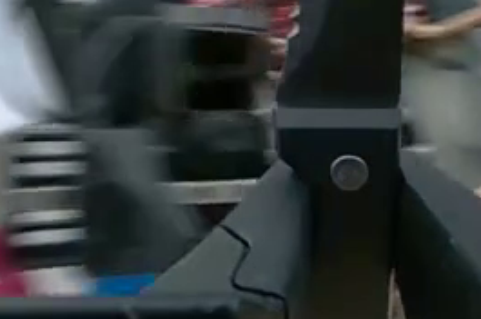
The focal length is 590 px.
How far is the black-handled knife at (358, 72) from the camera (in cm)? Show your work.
Real span: about 1.7 cm
Endpoints: (285, 69), (399, 74)
Apparent span = sqrt((399 - 285)^2 + (74 - 69)^2) = 114 px
Distance from the camera = focal length * real span / apparent span = 590 * 1.7 / 114 = 8.8 cm
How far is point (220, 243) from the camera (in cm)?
7.0
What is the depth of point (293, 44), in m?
0.089
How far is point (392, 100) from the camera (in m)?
0.088
